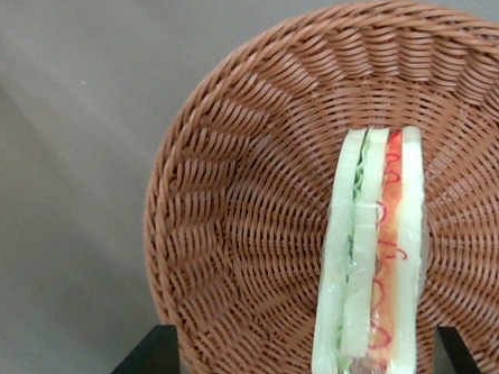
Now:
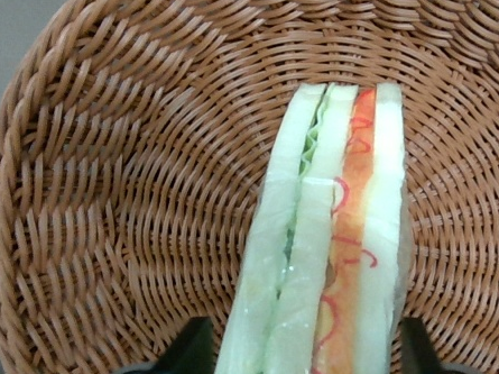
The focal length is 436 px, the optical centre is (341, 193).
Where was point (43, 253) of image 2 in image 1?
[182, 257]
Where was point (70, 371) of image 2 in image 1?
[205, 335]
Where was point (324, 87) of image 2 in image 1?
[365, 131]
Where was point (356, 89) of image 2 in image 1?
[387, 131]
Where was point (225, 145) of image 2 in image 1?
[297, 174]
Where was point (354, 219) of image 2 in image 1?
[391, 229]
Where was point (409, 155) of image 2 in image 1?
[430, 174]
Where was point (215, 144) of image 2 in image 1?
[290, 174]
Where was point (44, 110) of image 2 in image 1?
[180, 164]
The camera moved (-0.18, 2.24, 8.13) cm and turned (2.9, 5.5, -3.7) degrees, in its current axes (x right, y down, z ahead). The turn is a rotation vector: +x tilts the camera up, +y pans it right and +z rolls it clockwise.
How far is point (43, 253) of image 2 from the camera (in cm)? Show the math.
Match in image 1: (182, 257)
Lens distortion: small
Without the rotation = (182, 257) rotated by (-2.9, -5.5, 3.7) degrees = (126, 271)
Parallax in x = 126 − 43 = 83 px
Pixels from centre = 126 − 341 = -215 px
Depth = (focal length × move right − pixels from centre × move ahead) / parallax = (436 × (-0.18) − (-215) × 8.13) / 83 = (-78.48 − (-1747.95)) / 83 = 1669.47 / 83 = 20.1 cm
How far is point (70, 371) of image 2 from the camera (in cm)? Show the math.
Match in image 1: (205, 335)
Lens distortion: small
Without the rotation = (205, 335) rotated by (-2.9, -5.5, 3.7) degrees = (144, 355)
Parallax in x = 144 − 70 = 74 px
Pixels from centre = 144 − 341 = -197 px
Depth = (focal length × move right − pixels from centre × move ahead) / parallax = (436 × (-0.18) − (-197) × 8.13) / 74 = (-78.48 − (-1601.61)) / 74 = 1523.13 / 74 = 20.6 cm
